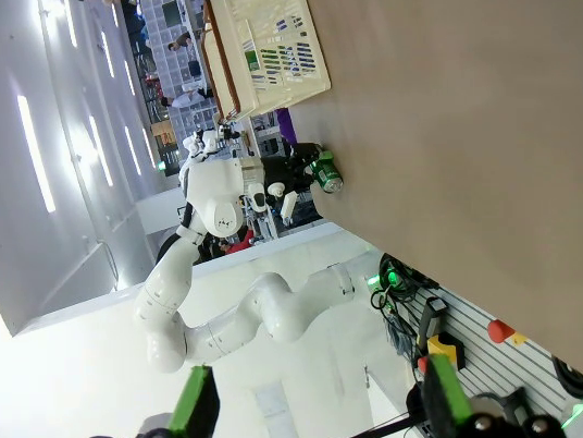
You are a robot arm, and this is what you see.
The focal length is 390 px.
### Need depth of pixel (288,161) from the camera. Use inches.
Roughly 35.8 in

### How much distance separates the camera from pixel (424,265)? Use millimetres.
Roughly 638 mm

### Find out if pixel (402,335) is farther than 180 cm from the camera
No

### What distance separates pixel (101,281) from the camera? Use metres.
Roughly 3.424 m

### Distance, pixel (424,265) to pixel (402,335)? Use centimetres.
Roughly 48.0 cm

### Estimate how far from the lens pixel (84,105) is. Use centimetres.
Roughly 422.3 cm

